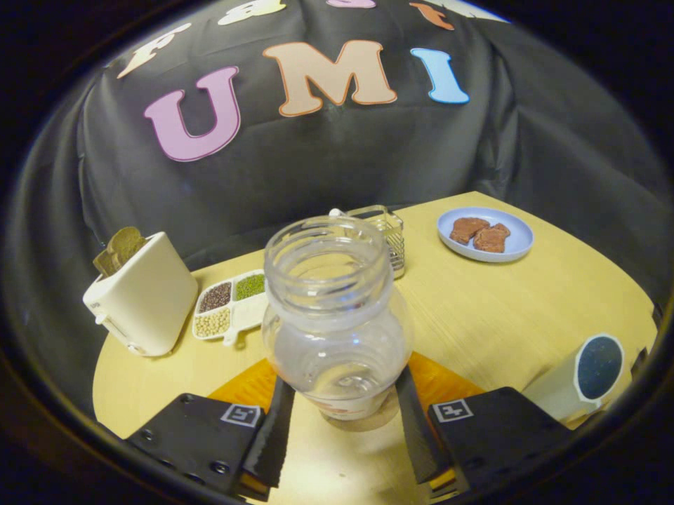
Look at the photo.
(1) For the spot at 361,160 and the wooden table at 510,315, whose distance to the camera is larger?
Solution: spot at 361,160
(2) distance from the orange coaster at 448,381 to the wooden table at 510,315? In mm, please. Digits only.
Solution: 233
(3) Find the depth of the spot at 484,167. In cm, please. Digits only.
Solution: 66.4
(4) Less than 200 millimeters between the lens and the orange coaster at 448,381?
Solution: Yes
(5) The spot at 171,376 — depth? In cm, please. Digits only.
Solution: 22.0
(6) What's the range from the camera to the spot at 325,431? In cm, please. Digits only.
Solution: 15.1
